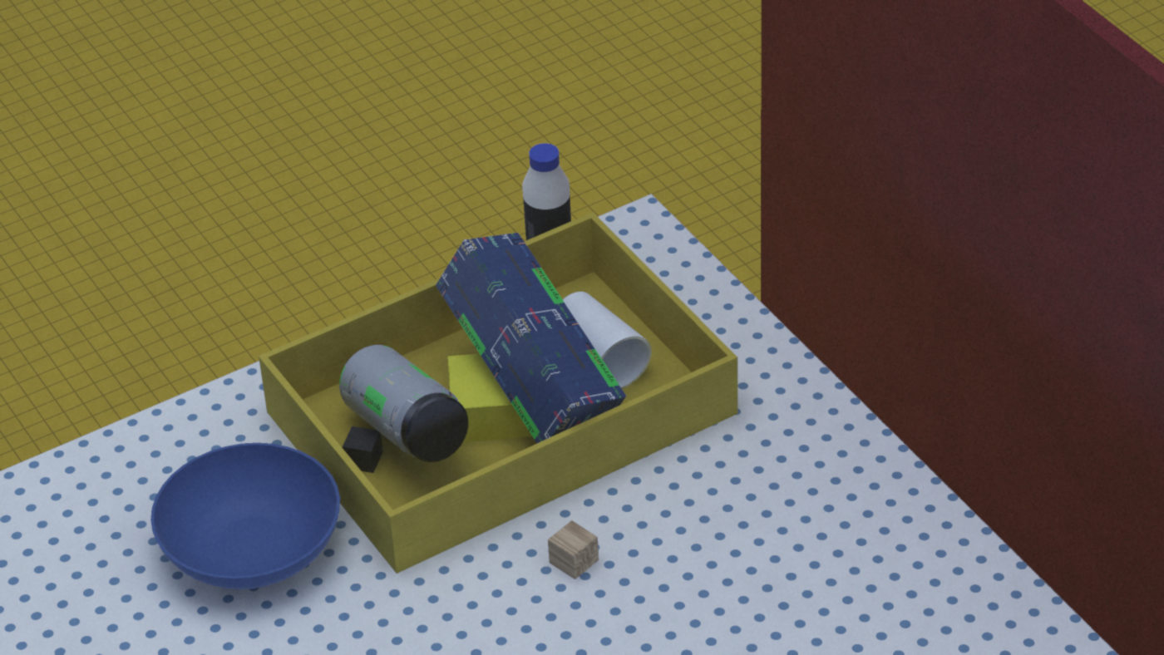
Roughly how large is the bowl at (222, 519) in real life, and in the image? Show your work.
Real size: about 17.4 cm
Endpoints: (153, 532), (339, 499)
Size in the image = sqrt((339 - 153)^2 + (532 - 499)^2) = 189 px
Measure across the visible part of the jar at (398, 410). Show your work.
Real size: about 6.9 cm
Endpoints: (381, 433), (426, 374)
Size in the image = sqrt((426 - 381)^2 + (433 - 374)^2) = 74 px
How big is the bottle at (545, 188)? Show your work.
Real size: about 9.1 cm
Endpoints: (543, 144), (548, 230)
Size in the image = sqrt((548 - 543)^2 + (230 - 144)^2) = 86 px
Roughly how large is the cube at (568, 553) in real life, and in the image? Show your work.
Real size: about 4.7 cm
Endpoints: (554, 565), (592, 534)
Size in the image = sqrt((592 - 554)^2 + (565 - 534)^2) = 49 px
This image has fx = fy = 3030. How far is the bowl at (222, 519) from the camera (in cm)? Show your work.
Depth = focal length * real size / size in the image = 3030 * 17.4 / 189 = 279.0 cm
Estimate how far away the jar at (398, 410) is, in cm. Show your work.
Depth = focal length * real size / size in the image = 3030 * 6.9 / 74 = 282.5 cm
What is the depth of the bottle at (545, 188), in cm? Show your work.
Depth = focal length * real size / size in the image = 3030 * 9.1 / 86 = 320.6 cm
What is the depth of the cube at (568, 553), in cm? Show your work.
Depth = focal length * real size / size in the image = 3030 * 4.7 / 49 = 290.6 cm
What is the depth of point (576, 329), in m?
2.880
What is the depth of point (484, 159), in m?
4.282
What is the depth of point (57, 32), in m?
4.544
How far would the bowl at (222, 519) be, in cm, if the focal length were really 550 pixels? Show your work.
Depth = focal length * real size / size in the image = 550 * 17.4 / 189 = 50.6 cm
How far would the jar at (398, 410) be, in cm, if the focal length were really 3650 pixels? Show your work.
Depth = focal length * real size / size in the image = 3650 * 6.9 / 74 = 340.3 cm
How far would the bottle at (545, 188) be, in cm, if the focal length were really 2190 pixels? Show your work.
Depth = focal length * real size / size in the image = 2190 * 9.1 / 86 = 231.7 cm
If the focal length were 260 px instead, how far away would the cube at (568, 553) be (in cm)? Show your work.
Depth = focal length * real size / size in the image = 260 * 4.7 / 49 = 24.9 cm
